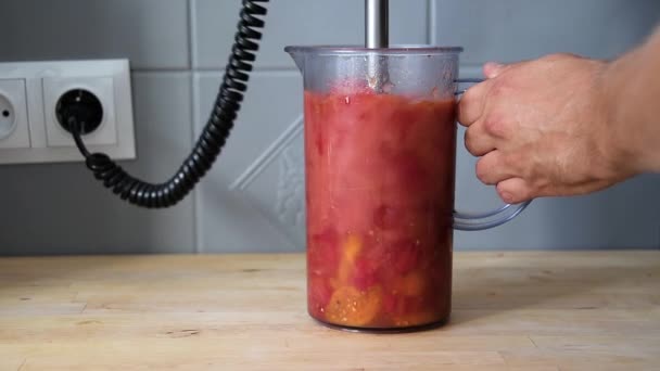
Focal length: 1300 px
Estimate how far from the lens the jug handle at (x=486, y=216) is. (Unit: centimeters)
Answer: 86.1
Find the depth of the white electrical outlet at (x=94, y=89). (Unit: centimeters)
Answer: 105.2
What's the z-distance of the plastic blender jug at (x=381, y=186) from the camera, in centimeters?
Answer: 83.1
Depth estimate for the blender jug rim at (x=378, y=51), please. (Unit: centimeters)
Answer: 82.1
If I'm looking through this camera, how far away is the black electrical plug at (x=79, y=111), in centimeters?
Answer: 104.9
How much distance separates the camera from the orange tomato piece at (x=354, y=306), in centimeters?
Answer: 85.6
I'd like to know how much farther the point at (x=327, y=2) is than the point at (x=420, y=175) from where the camera is. (Unit: centimeters)
Answer: 22.4
how far away is the point at (x=495, y=46) from the camera in this shot
(Unit: centimeters)
Answer: 107.5
